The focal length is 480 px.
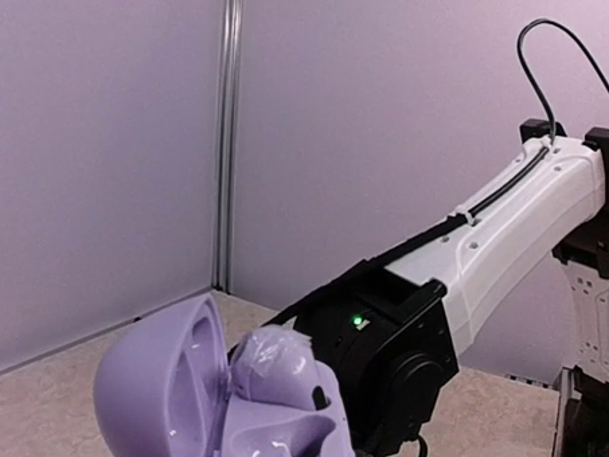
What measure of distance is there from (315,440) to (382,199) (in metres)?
0.79

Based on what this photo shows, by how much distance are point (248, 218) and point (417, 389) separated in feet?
2.70

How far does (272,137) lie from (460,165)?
15.00 inches

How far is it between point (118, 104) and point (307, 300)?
2.040 feet

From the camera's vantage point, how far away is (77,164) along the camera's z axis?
0.69 metres

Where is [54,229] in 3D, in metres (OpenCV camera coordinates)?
(-0.391, 0.000, 0.674)

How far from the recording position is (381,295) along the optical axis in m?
0.25

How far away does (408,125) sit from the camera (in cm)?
80.2

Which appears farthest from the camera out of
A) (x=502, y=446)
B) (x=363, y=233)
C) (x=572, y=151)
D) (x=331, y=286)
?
(x=363, y=233)

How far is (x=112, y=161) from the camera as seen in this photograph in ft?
2.47

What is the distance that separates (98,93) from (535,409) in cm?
83.5

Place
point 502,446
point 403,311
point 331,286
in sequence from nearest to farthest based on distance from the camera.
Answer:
point 403,311, point 331,286, point 502,446

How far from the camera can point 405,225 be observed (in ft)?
2.75

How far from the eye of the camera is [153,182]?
0.85 metres

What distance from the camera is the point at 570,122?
661mm

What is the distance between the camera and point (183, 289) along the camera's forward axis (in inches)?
38.30

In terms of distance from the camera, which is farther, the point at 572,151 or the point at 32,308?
the point at 32,308

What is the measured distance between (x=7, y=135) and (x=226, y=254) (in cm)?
57.5

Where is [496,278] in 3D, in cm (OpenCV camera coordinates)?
(11.2, 2.9, 26.1)

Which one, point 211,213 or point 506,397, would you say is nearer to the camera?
point 506,397

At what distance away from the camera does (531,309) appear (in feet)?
2.44

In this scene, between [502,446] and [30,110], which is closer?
[502,446]

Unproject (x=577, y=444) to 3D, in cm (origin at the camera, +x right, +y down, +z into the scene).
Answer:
(35.9, 27.6, 50.4)
